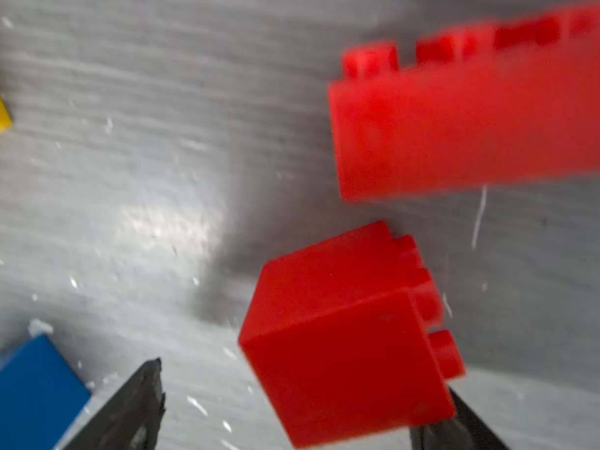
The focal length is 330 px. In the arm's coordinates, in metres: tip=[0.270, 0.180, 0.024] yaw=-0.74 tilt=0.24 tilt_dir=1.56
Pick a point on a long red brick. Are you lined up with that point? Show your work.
Long red brick: at (551, 109)
Going straight down, the gripper lands at: (292, 376)
Gap right in the picture ≈ 0.044 m
Gap up in the picture ≈ 0.072 m
Picture right, in the arm's axes = (cos(yaw), sin(yaw)) = (cos(-0.74), sin(-0.74)) = (0.738, -0.674)
Picture up, in the arm's axes = (-sin(yaw), cos(yaw)) = (0.674, 0.738)
Move = gap right × picture right + gap up × picture up = 0.044 × (0.738, -0.674) + 0.072 × (0.674, 0.738) = (0.081, 0.023) m
New position = tip + move = (0.270, 0.180) + (0.081, 0.023) = (0.351, 0.203) m
Distance to move = √(0.081² + 0.023²) = 0.084 m
Lined up (within 0.02 m)? 0.084 ≥ 0.02, so no
